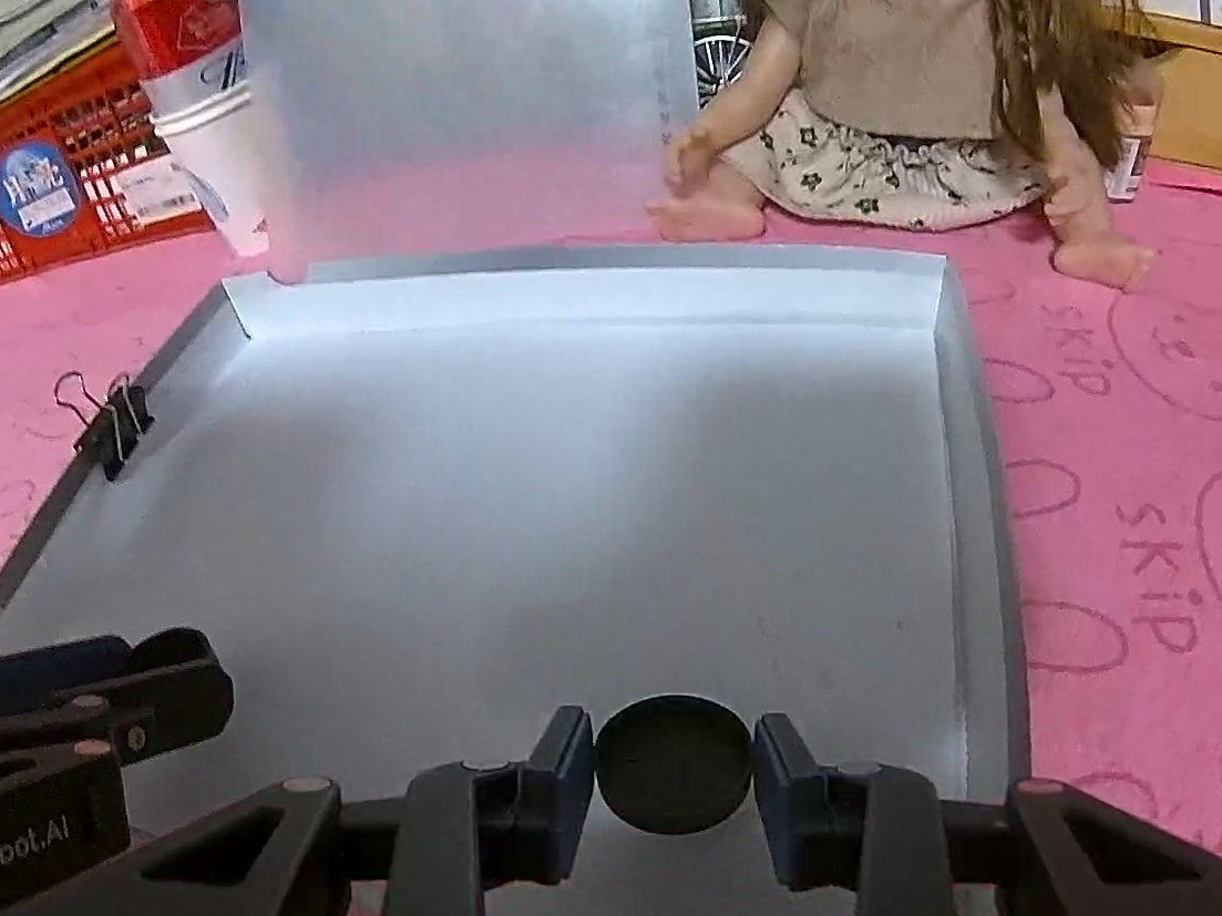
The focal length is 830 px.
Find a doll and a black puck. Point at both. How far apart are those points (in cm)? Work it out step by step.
Doll: pixel (935, 72), depth: about 29.9 cm
Black puck: pixel (677, 757), depth: about 15.1 cm
Offset in the image plane: about 26.2 cm
Depth offset = 29.9 - 15.1 = 14.8 cm
Straight-line distance = sqrt(offset in the image plane^2 + depth offset^2) = sqrt(26.2^2 + 14.8^2) = 30.1 cm
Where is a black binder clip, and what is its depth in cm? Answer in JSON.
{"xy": [116, 426], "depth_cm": 25.8}
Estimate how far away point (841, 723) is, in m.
0.19
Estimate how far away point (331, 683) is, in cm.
21.4
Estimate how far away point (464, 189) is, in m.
0.37
